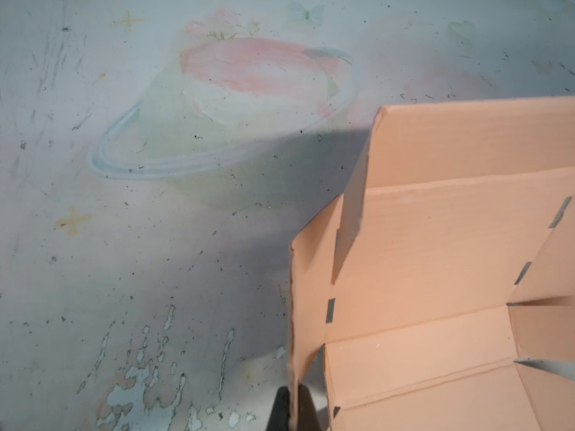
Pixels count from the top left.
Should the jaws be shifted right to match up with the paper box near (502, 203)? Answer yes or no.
Yes

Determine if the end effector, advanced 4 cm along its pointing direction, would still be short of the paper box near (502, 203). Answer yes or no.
Yes

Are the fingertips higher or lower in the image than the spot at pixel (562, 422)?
Higher

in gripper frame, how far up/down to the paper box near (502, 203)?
Up 4.1 cm

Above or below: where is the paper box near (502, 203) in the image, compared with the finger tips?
Above

